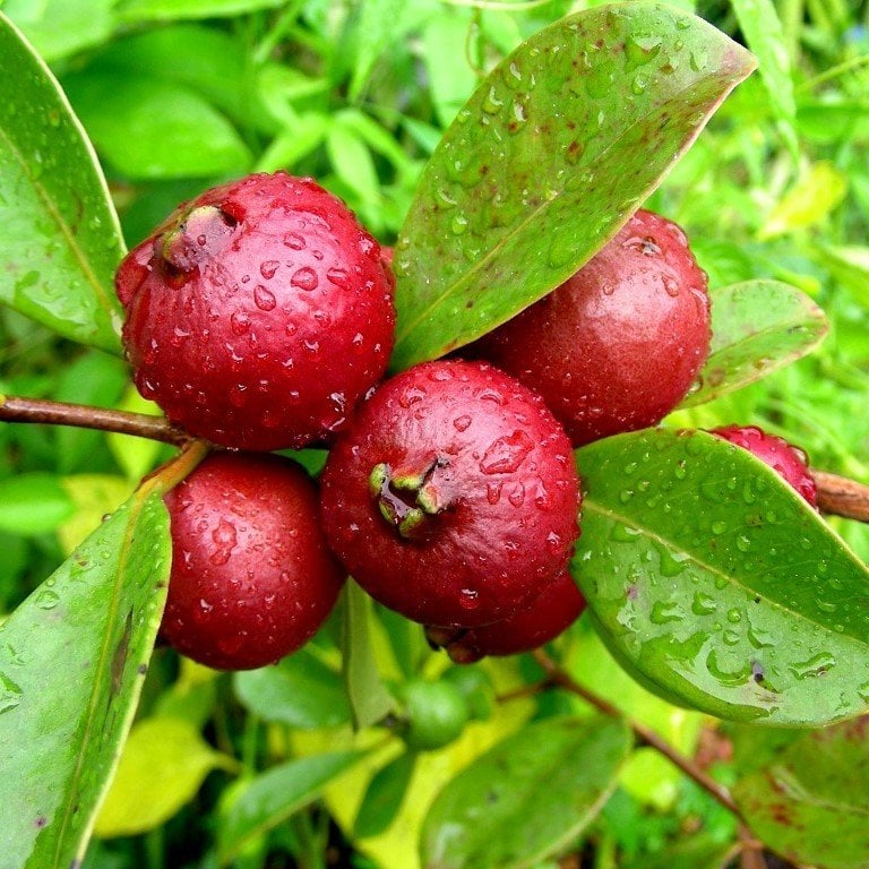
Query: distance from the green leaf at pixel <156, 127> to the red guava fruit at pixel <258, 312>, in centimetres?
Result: 10.9
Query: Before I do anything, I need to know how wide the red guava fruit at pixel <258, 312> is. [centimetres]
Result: 2.7
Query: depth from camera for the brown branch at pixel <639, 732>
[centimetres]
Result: 21.6
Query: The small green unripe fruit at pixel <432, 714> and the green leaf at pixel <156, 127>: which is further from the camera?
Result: green leaf
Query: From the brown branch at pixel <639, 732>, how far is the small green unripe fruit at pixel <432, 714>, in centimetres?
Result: 3.5
